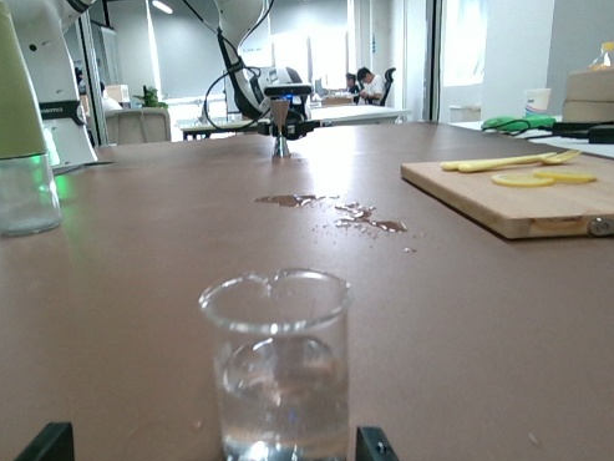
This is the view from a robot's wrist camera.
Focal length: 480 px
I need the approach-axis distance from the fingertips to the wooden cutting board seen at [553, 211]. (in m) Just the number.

0.226

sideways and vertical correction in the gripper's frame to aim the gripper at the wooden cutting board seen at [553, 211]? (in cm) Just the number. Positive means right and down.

[+25.5, -7.3]

